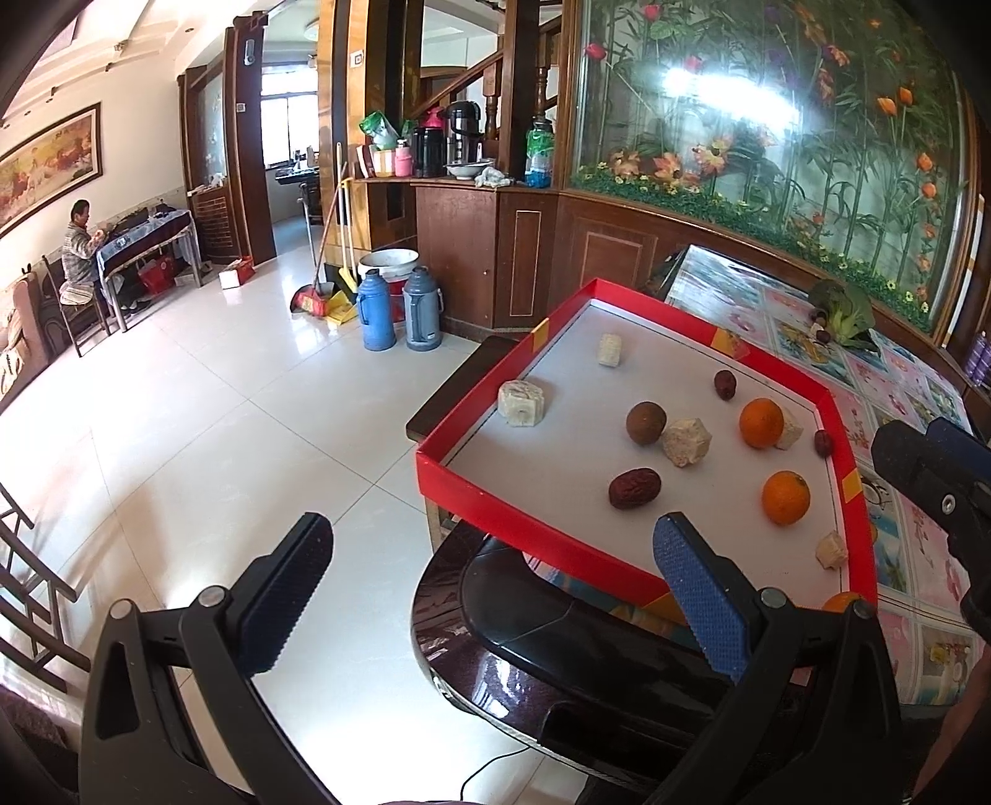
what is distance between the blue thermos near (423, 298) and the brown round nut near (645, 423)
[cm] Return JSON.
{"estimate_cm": 146.2}

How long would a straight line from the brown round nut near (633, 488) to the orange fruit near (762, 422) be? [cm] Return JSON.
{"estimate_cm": 11.8}

